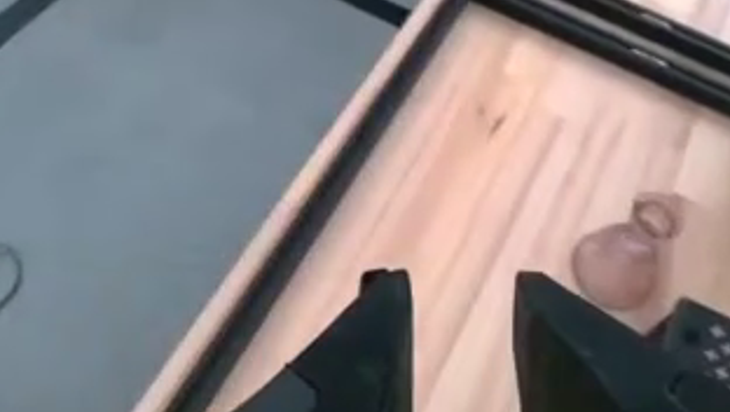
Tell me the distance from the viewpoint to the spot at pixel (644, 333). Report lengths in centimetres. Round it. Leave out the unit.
58
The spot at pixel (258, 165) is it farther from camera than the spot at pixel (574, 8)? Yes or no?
yes
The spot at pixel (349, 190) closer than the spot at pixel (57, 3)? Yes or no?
yes
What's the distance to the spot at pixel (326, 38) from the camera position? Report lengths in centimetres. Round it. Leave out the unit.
184
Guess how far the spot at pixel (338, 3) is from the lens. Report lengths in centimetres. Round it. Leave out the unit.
191
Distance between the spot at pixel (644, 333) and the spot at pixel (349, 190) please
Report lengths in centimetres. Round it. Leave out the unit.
26
